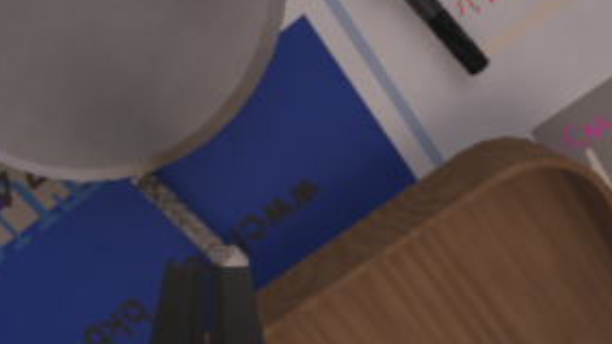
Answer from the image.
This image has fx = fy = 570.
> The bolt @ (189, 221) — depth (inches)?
6.0in.
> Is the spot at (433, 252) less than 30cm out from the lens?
Yes.
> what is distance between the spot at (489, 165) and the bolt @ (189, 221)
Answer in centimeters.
7.9cm.
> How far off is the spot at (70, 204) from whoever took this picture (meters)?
0.152m.
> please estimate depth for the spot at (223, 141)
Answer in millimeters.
154mm.
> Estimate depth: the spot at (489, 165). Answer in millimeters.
153mm.
